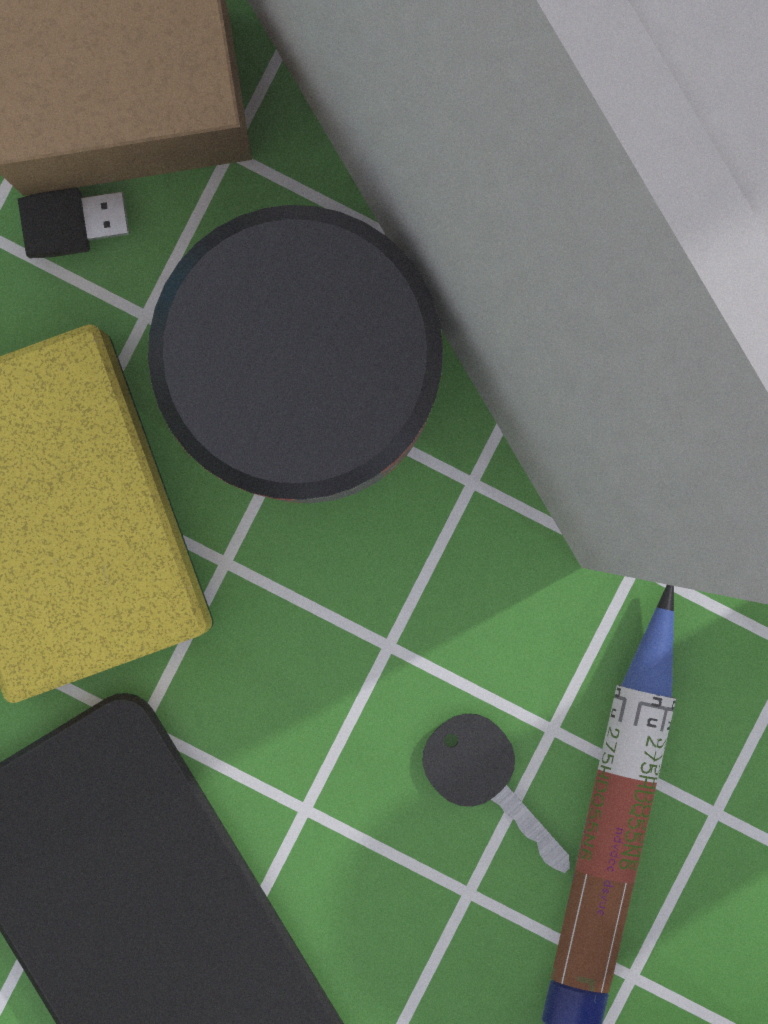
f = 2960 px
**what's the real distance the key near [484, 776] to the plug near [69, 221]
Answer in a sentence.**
A string stretched from the key near [484, 776] to the plug near [69, 221] would measure 19.7 centimeters.

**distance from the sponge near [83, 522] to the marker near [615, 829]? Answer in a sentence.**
Between the sponge near [83, 522] and the marker near [615, 829], the distance is 17.2 centimeters.

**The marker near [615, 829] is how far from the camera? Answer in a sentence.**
The marker near [615, 829] lies at roughly 83.2 centimeters from the camera.

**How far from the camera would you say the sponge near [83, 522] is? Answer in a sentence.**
The estimated depth of the sponge near [83, 522] from the camera is 81.0 centimeters.

